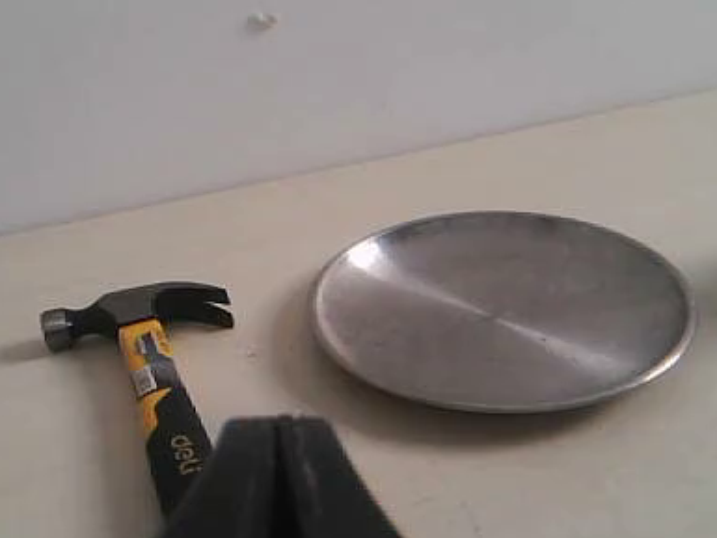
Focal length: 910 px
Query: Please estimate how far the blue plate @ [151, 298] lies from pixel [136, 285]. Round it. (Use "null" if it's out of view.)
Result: null
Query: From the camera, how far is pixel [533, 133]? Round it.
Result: 0.75 m
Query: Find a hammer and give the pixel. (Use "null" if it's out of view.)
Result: [149, 375]
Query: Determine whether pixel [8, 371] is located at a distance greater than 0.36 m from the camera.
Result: Yes
